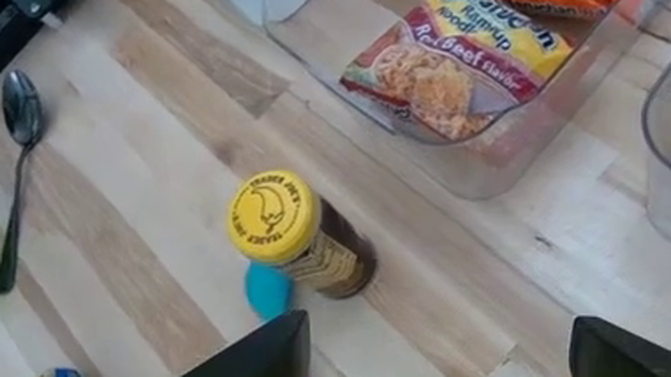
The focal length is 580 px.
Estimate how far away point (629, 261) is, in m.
0.337
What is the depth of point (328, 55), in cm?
45.1
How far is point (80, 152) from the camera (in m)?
0.503
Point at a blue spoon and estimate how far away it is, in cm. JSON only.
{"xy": [273, 291], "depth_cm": 38.7}
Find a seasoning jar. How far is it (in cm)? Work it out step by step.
Pixel: (293, 235)
Endpoints: (285, 272), (321, 199)
Size in the image = √((321 - 285)² + (272 - 199)²) = 81 px
Actual size ≈ 4.3 cm
Distance = focal length × actual size / size in the image = 580 × 4.3 / 81 = 30.8 cm
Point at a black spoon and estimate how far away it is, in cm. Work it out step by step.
Pixel: (23, 111)
Endpoints: (15, 281), (24, 74)
Size in the image = √((24 - 15)² + (281 - 74)²) = 207 px
Actual size ≈ 19.0 cm
Distance = focal length × actual size / size in the image = 580 × 19.0 / 207 = 53.2 cm
